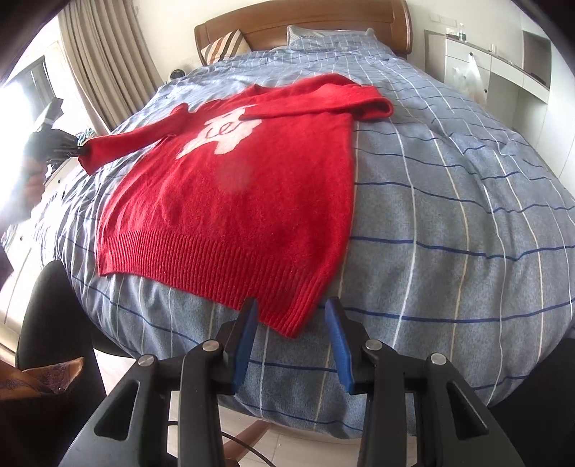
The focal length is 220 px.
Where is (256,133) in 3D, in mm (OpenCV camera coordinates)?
(-39, -132, 233)

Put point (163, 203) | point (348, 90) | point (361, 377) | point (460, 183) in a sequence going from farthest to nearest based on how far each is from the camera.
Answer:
point (348, 90), point (163, 203), point (460, 183), point (361, 377)

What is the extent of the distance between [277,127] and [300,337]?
8.80 inches

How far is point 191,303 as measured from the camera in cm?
16.3

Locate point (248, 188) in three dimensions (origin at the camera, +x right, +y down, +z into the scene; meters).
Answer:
(-0.034, -0.049, 0.178)

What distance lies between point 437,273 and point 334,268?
7.1cm

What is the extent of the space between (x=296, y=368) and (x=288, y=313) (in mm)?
40

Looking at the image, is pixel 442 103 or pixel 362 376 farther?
pixel 442 103

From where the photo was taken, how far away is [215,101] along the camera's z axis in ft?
1.355

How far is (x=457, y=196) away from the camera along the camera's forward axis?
0.141 m

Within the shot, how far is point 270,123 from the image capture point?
246 mm

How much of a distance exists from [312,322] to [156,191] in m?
0.209

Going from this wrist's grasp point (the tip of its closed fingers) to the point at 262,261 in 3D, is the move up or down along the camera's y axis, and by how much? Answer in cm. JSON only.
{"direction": "up", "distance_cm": 2.7}

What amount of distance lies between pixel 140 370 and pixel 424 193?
206 millimetres

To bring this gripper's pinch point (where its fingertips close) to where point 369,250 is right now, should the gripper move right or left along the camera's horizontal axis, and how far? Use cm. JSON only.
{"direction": "right", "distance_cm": 5.2}

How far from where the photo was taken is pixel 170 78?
142.5cm

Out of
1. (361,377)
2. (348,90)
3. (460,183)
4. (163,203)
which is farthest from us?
(348,90)

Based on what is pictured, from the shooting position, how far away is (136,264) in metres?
0.176

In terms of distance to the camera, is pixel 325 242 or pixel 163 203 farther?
pixel 163 203

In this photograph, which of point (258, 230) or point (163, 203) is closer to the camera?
point (258, 230)

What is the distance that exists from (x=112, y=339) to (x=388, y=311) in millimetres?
286

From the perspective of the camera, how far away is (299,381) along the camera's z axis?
5.15 inches

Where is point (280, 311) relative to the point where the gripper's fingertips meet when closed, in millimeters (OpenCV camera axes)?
(-7, 6, 12)

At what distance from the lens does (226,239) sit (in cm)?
16.0

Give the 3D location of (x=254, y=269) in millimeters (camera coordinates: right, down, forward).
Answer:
(-24, 16, 150)

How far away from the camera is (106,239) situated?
204 millimetres

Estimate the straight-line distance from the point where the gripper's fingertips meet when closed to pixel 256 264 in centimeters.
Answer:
4.0
